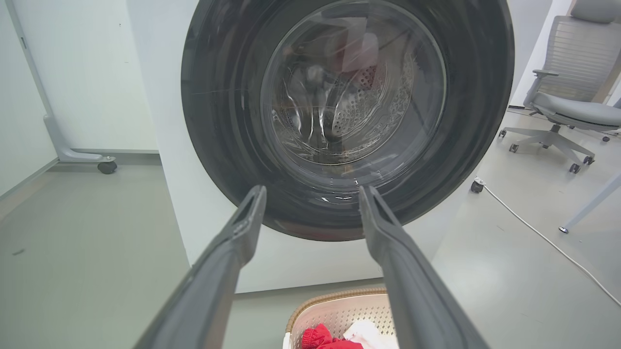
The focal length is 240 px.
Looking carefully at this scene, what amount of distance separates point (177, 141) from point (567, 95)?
242.6 centimetres

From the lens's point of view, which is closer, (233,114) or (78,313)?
(233,114)

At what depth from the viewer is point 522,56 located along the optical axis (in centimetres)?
35.4

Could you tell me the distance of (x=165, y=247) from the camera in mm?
642

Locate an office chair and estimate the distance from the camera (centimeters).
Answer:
(572, 96), 156.1 centimeters

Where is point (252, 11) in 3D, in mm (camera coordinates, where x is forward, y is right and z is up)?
(270, -69, 203)

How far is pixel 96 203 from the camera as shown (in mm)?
732

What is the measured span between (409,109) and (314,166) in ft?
0.649

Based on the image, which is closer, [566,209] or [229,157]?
[229,157]

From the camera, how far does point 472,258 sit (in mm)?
829

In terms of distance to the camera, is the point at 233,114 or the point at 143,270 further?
the point at 143,270

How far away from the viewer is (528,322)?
0.648m

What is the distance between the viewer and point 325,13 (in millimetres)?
299

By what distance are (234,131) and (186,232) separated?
0.254 meters

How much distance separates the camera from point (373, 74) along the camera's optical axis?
15.16 inches

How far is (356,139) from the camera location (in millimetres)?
455

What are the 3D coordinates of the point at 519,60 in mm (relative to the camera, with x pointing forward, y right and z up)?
(358, 327, 197)

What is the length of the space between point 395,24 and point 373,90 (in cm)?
10.2
